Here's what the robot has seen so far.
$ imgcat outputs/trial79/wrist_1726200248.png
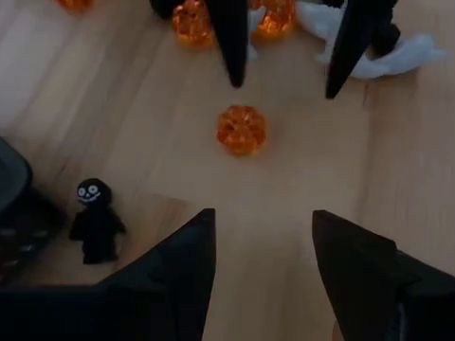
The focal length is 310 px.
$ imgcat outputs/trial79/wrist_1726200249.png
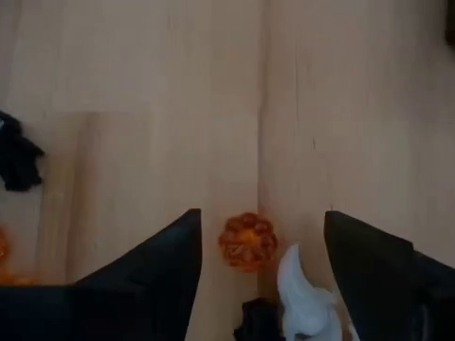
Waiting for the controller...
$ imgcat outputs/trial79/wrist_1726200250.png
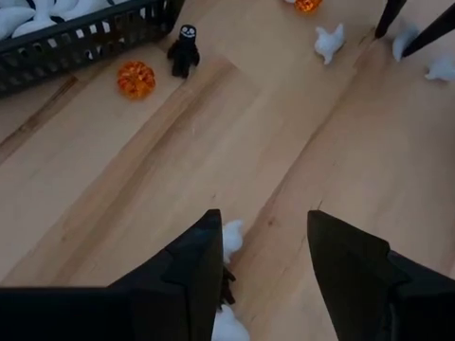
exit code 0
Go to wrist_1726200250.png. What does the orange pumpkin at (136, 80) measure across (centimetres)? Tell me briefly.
Around 2.3 cm, I'd say.
